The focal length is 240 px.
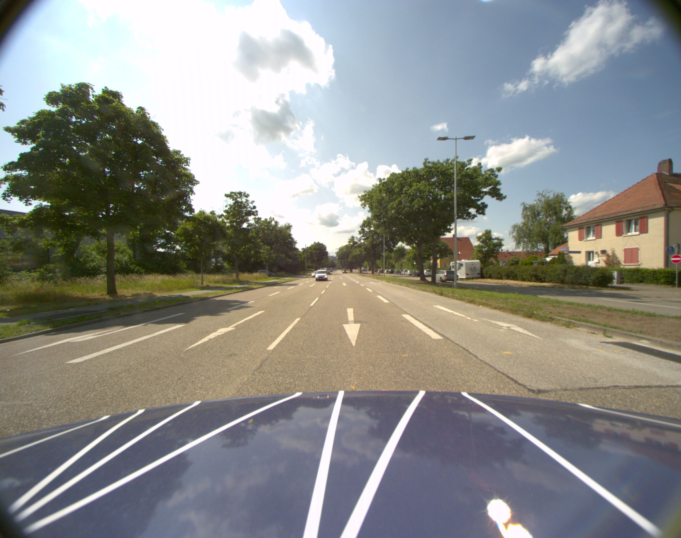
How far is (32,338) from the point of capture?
6.54m

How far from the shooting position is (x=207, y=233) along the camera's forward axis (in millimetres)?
23844

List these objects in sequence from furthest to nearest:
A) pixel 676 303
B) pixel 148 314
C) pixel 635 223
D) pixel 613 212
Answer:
1. pixel 613 212
2. pixel 635 223
3. pixel 676 303
4. pixel 148 314

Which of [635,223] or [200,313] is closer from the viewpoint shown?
[200,313]

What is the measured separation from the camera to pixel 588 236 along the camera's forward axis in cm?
2614

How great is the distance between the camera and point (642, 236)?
68.8 feet

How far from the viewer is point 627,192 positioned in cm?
2438

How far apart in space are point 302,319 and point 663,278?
26.2 meters

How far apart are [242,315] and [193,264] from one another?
44.4 metres

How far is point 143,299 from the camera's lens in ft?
47.5

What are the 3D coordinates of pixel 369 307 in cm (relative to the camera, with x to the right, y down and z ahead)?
(125, 159, 1077)

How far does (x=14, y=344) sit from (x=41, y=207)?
1253 centimetres

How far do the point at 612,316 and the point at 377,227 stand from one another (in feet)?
64.0

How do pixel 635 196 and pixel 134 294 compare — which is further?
pixel 635 196

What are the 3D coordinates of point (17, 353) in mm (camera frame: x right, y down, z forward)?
(-7558, 1902, 5572)

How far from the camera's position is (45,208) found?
13.8 metres

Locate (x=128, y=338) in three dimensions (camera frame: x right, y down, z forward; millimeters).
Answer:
(-5913, 1848, 6637)

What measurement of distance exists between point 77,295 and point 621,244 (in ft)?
144

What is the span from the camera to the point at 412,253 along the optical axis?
211ft

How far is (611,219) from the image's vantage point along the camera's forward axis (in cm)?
2323

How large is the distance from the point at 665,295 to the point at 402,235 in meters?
16.4

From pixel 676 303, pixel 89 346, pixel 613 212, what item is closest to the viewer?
pixel 89 346

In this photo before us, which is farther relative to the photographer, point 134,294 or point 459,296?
point 134,294
